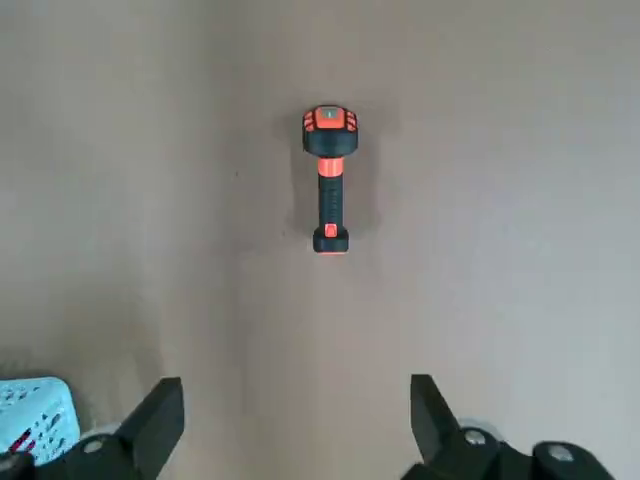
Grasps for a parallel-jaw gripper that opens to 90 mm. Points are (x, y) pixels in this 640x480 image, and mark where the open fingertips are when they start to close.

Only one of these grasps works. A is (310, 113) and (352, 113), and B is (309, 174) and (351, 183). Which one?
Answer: B

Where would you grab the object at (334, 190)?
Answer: [[310, 179], [350, 179]]

